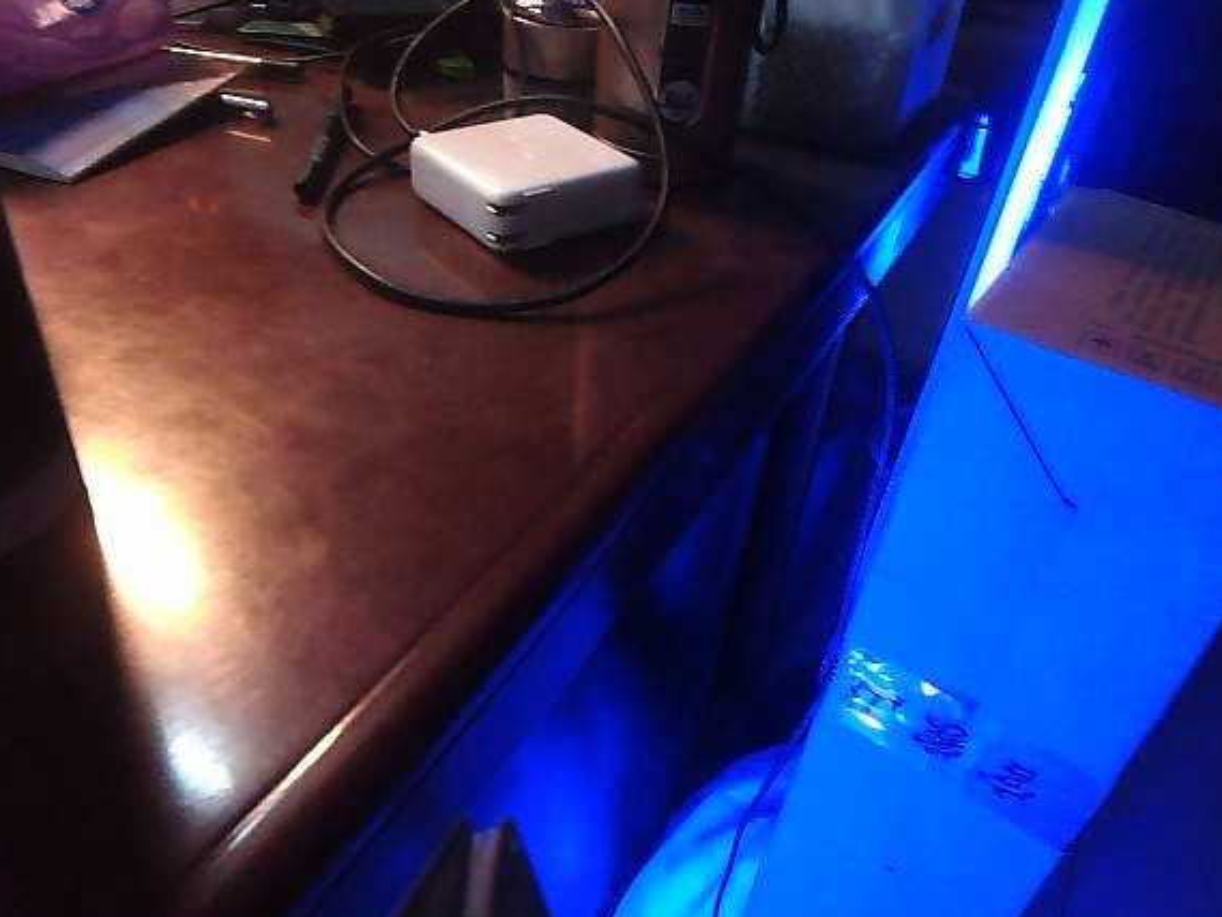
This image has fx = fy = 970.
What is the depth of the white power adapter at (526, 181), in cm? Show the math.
Physical span ≈ 9.5 cm
Edges: (426, 199), (635, 163)
Span in pixels = √((635 − 426)² + (199 − 163)²) = 212 px
Distance from the camera = focal length × physical span ÷ span in pixels = 970 × 9.5 ÷ 212 = 43.5 cm
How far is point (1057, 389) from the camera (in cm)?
32.3
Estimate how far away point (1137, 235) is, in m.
0.400
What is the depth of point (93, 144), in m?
0.461
